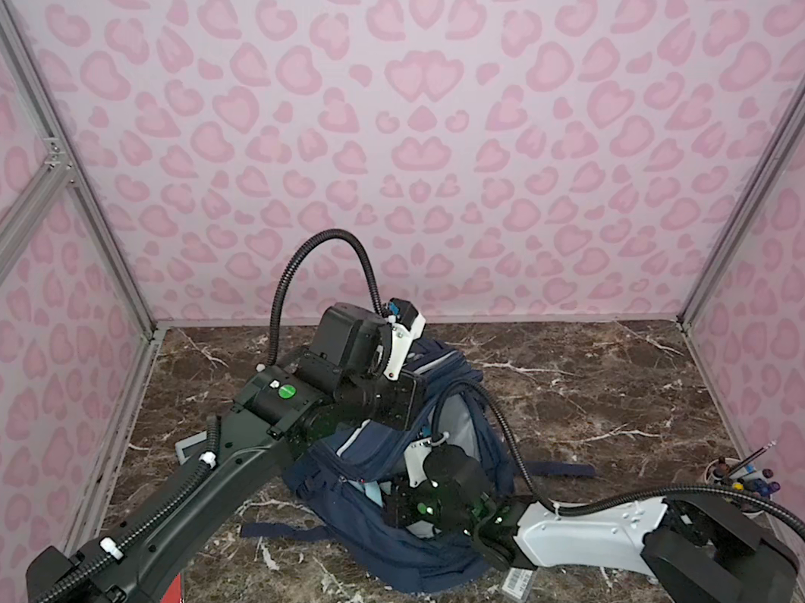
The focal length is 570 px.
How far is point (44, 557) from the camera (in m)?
0.429
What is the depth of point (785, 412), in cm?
99.2
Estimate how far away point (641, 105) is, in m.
0.923
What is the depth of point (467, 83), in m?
0.897
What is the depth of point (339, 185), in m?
1.028
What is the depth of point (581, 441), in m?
1.038
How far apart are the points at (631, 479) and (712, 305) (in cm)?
46.0
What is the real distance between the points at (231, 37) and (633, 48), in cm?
60.3
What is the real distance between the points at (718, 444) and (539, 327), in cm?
40.5
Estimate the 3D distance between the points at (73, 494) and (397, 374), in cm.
70.4
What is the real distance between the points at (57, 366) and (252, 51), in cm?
60.2
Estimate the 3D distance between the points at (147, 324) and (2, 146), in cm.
47.2
